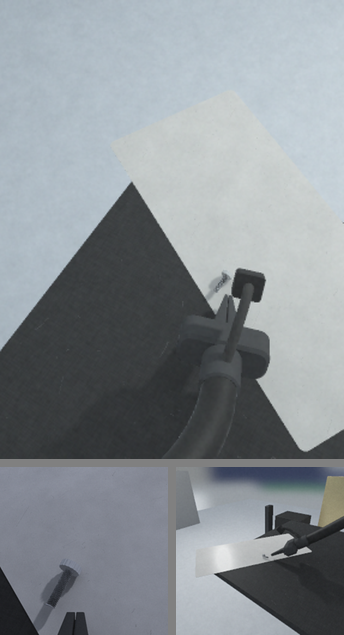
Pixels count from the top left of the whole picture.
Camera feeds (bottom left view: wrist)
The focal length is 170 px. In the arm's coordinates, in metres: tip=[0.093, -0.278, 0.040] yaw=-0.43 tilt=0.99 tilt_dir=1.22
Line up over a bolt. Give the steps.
Bolt: at (68, 571)
Going straight down, the gripper lands at: (79, 622)
Gap right in the image ≈ -0.009 m
Gap up in the image ≈ 0.037 m
Image right, in the arm's axes = (cos(yaw), sin(yaw)) = (cos(-0.43), sin(-0.43)) = (0.909, -0.417)
Image up, in the arm's axes = (-sin(yaw), cos(yaw)) = (0.417, 0.909)
Move = gap right · image right + gap up · image up = -0.009 · (0.909, -0.417) + 0.037 · (0.417, 0.909) = (0.007, 0.037) m
New position = tip + move = (0.093, -0.278) + (0.007, 0.037) = (0.100, -0.241) m
Distance to move = √(0.007² + 0.037²) = 0.038 m
Already lined up (within 0.02 m)? 0.038 ≥ 0.02, so no
